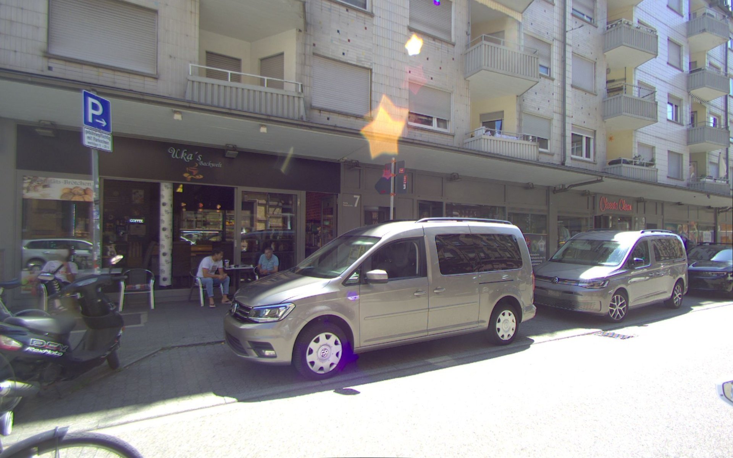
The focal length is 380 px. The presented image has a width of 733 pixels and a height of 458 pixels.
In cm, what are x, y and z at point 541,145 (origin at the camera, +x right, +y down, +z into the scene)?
(566, -271, 1231)

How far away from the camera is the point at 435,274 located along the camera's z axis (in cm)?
503

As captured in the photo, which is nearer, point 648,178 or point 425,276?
point 425,276

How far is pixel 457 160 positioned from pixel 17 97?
947cm

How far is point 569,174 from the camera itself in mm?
13051

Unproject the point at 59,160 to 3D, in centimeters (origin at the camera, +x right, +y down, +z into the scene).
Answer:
(-595, -131, 721)

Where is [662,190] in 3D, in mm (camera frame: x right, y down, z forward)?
(13266, -1807, 16983)

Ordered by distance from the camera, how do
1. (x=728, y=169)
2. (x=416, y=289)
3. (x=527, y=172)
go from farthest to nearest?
(x=728, y=169) > (x=527, y=172) > (x=416, y=289)

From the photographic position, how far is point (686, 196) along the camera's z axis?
19088 mm

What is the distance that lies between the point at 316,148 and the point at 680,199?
21287 mm

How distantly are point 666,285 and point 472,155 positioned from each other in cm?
550

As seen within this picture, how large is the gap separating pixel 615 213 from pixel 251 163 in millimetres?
17495

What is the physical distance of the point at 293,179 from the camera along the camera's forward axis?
948 cm

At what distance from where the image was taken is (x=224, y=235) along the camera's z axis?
12.2 metres

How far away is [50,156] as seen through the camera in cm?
719

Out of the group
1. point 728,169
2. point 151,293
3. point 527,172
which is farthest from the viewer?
point 728,169

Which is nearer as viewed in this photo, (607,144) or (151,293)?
(151,293)

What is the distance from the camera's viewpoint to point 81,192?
7391mm

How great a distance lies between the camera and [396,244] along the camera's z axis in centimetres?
484

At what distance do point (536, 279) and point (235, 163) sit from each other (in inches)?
270

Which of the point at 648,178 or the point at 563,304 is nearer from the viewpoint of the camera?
the point at 563,304

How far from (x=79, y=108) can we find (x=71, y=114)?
0.39 metres

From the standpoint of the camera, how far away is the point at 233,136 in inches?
325
